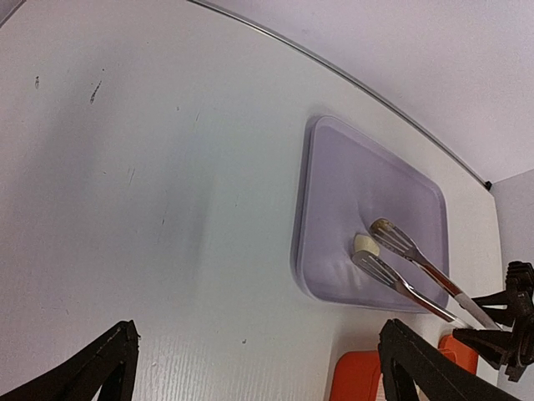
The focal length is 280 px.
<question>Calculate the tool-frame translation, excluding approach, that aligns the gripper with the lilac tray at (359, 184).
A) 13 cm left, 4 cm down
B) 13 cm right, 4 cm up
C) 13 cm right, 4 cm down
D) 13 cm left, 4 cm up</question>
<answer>C)</answer>
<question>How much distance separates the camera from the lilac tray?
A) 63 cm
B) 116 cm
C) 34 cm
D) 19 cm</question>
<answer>C)</answer>
